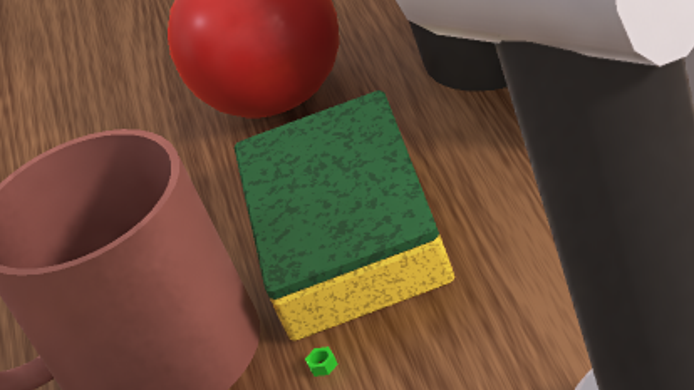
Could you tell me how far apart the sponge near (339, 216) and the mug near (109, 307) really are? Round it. Around 10 cm.
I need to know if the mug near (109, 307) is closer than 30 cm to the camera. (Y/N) N
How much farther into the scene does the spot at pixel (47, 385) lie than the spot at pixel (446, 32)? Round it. Approximately 24 cm.
